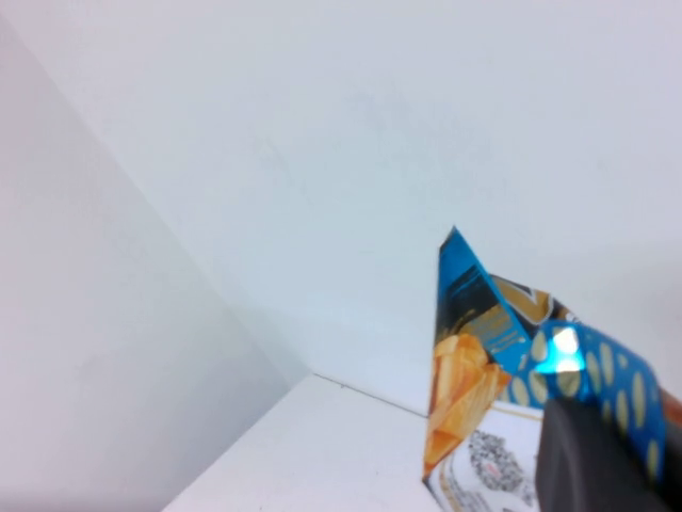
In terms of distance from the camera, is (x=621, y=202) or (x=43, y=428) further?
(x=43, y=428)

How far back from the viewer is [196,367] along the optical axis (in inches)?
47.72

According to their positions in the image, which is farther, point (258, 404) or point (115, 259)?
point (258, 404)

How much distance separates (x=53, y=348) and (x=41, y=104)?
38.6cm

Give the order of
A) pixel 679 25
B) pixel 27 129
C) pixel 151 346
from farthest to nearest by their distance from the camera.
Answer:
pixel 151 346, pixel 27 129, pixel 679 25

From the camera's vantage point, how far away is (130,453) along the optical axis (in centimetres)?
114.7

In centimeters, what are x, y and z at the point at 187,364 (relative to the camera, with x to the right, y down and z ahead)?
(-28.1, 17.3, 119.9)

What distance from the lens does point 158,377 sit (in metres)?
1.17

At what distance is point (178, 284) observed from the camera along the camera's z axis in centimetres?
117.5

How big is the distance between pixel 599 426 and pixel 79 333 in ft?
3.55

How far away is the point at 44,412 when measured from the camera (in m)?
1.05

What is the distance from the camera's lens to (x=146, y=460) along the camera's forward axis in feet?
3.83

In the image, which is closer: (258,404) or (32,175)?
(32,175)

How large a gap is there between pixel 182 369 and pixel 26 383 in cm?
26.4

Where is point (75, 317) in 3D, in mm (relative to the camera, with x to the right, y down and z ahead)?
(-432, 76, 1067)

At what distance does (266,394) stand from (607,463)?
4.117 feet

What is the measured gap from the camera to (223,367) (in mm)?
1247

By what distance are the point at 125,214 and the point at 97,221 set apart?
0.05 meters

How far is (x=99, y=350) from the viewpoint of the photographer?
3.600 ft

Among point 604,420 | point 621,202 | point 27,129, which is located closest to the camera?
point 604,420

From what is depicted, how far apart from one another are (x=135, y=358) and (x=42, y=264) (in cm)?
22.8

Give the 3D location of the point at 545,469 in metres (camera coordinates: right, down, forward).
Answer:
(0.037, 0.036, 0.116)

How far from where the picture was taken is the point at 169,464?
1195 millimetres
